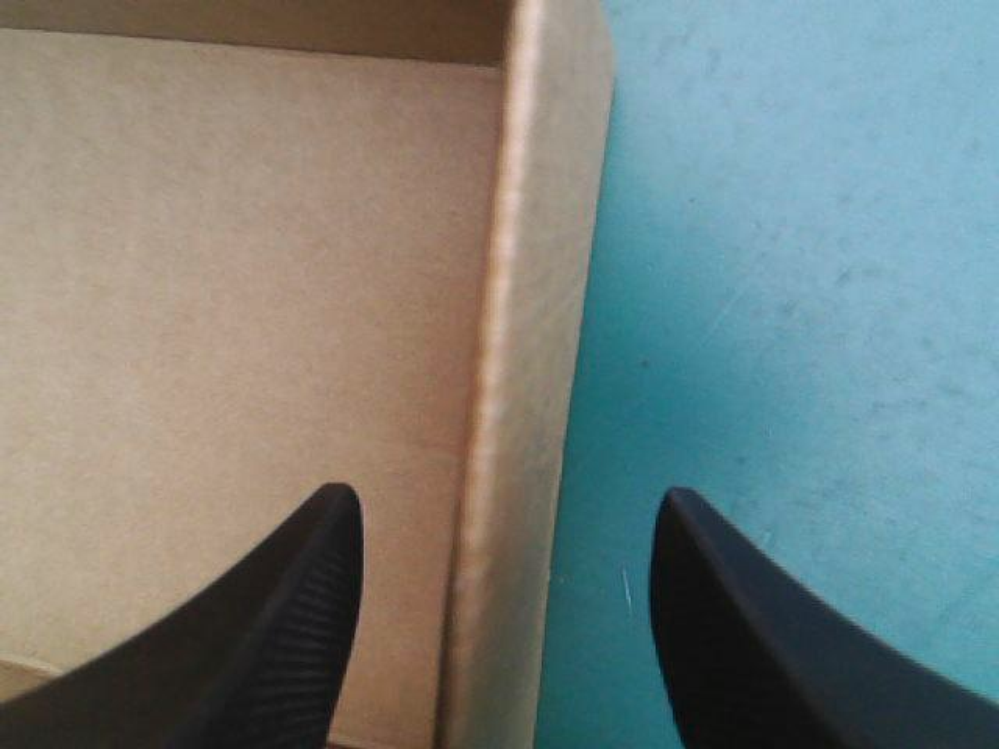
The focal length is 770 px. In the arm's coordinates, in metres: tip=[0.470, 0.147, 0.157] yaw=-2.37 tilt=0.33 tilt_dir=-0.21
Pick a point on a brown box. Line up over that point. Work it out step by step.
Brown box: pixel (297, 222)
Going straight down, the gripper lands at: (551, 452)
Offset right in the picture: about -0.063 m
Offset up in the picture: about 0.053 m
Picture right, in the arm's axes = (cos(yaw), sin(yaw)) = (cos(-2.37), sin(-2.37)) = (-0.717, -0.697)
Picture up, in the arm's axes = (-sin(yaw), cos(yaw)) = (0.697, -0.717)
Move = offset right * picture right + offset up * picture up = -0.063 * (-0.717, -0.697) + 0.053 * (0.697, -0.717) = (0.082, 0.006) m
New position = tip + move = (0.470, 0.147) + (0.082, 0.006) = (0.552, 0.153) m
Distance to move = sqrt(0.082^2 + 0.006^2) = 0.082 m
Lined up to begin with (within 0.02 m)? 0.082 >= 0.02, so no
